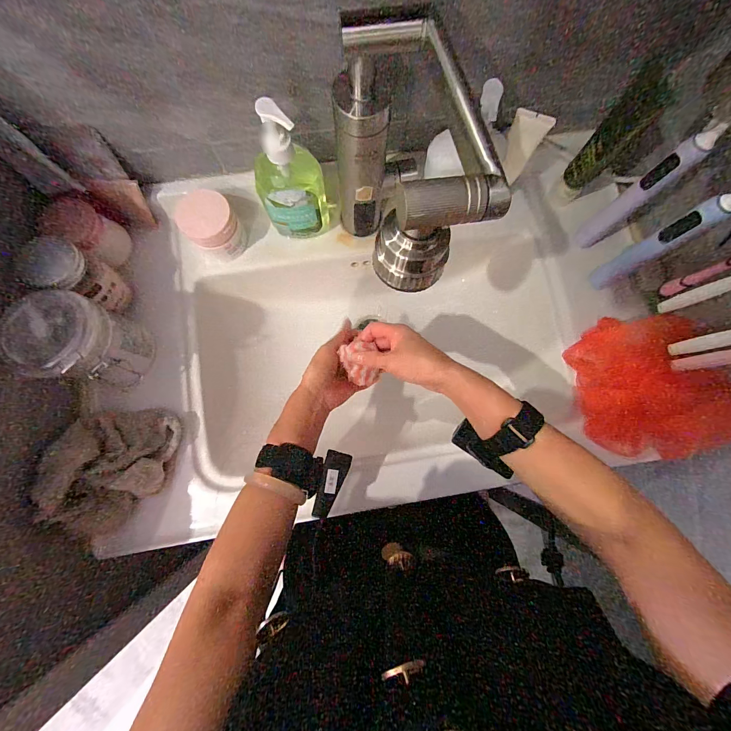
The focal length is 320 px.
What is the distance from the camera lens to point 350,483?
424 millimetres

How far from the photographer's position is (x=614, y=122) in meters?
0.389

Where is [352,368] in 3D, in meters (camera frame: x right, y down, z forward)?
(-0.016, 0.004, 0.396)

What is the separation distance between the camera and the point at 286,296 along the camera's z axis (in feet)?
1.856

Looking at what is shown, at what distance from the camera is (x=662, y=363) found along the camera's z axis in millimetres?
382

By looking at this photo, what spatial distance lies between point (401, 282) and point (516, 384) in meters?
0.374

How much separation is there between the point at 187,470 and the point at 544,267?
590 mm

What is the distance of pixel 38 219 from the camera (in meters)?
0.364

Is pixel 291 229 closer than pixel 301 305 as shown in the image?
Yes

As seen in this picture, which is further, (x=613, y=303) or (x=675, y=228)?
(x=613, y=303)

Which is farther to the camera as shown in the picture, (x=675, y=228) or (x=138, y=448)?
(x=138, y=448)

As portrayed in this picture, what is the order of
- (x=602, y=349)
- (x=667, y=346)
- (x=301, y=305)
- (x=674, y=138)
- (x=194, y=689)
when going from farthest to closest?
(x=301, y=305) → (x=602, y=349) → (x=667, y=346) → (x=674, y=138) → (x=194, y=689)

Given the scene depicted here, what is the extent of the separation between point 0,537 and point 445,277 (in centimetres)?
64.4

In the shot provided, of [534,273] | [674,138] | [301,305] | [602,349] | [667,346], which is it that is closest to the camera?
[674,138]

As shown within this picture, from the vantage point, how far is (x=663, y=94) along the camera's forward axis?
0.337 metres

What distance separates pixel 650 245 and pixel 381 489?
1.423 feet

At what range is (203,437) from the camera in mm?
439

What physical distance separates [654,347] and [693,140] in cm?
21.2

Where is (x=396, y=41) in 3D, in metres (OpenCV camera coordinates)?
(0.024, -0.252, 0.250)

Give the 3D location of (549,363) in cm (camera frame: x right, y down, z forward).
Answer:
(27.6, -0.3, 48.3)

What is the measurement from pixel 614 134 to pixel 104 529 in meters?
0.772

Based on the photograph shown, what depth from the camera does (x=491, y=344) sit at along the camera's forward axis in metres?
0.545

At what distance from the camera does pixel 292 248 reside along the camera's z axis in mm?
534
